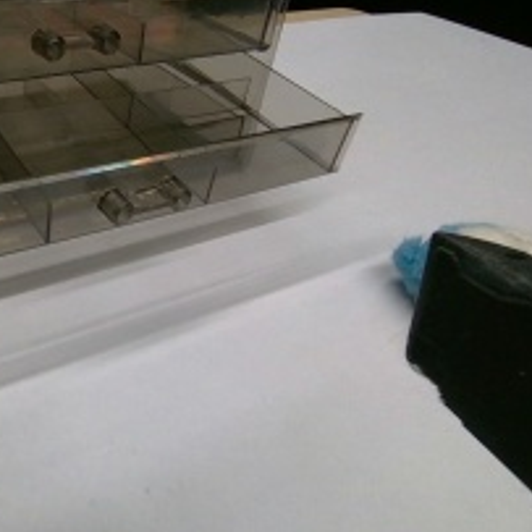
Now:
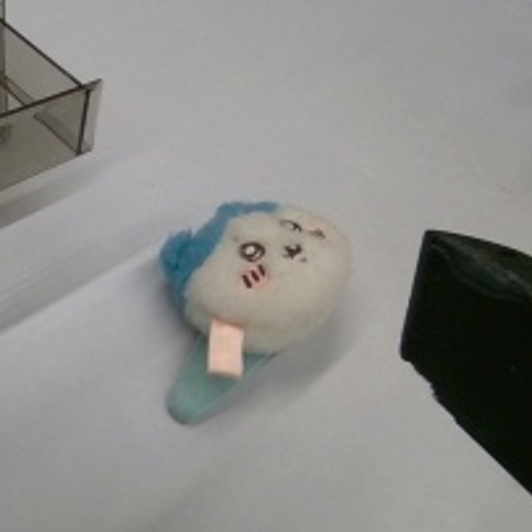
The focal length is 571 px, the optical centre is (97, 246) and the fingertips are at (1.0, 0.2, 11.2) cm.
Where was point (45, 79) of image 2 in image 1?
[307, 111]
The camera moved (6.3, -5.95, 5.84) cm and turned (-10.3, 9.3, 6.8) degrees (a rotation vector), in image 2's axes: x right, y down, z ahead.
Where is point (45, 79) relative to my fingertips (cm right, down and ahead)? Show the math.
In image 1: (307, 111)
Lens distortion: small
Corrected for the turn = (307, 111) rotated by (10.3, -9.3, -6.8) degrees = (193, -14)
Parallax in x = 193 - 45 = 148 px
Pixels from centre = 193 - 97 = 96 px
Depth = (focal length × move right - pixels from centre × move ahead) / parallax = (571 × 6.3 - 96 × 5.84) / 148 = (3597.3 - 560.64) / 148 = 3036.66 / 148 = 20.5 cm
Right of the camera = (x - centre x) × depth / focal length = (45 - 97) × 20.5 / 571 = -1.9 cm
Down from the camera = (y - centre y) × depth / focal length = (79 - 246) × 20.5 / 571 = -6.0 cm
Offset = (right, down, depth) - fingertips = (-1.9, -6.0, 20.5) - (1.0, 0.2, 11.2) = (-2.9, -6.2, 9.3) cm
If I closed now, would that point be between the fingertips? no
